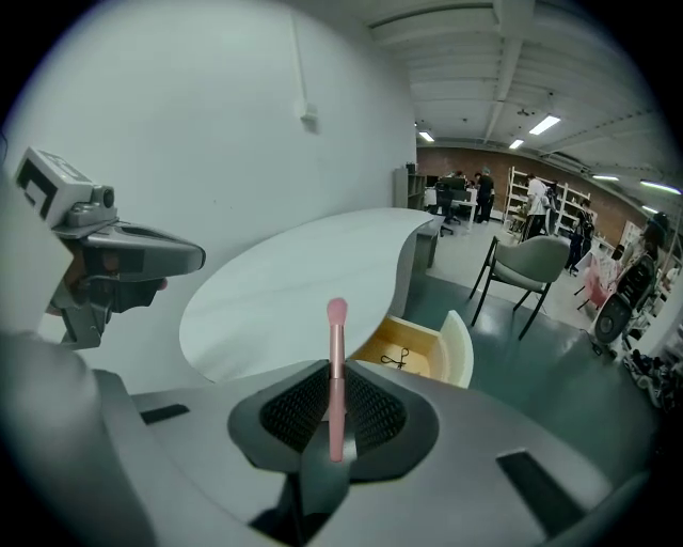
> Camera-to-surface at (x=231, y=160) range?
46.0 cm
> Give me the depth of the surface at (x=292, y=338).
23.7 cm
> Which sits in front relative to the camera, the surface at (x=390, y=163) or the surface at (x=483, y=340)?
the surface at (x=483, y=340)
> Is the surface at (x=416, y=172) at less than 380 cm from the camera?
yes
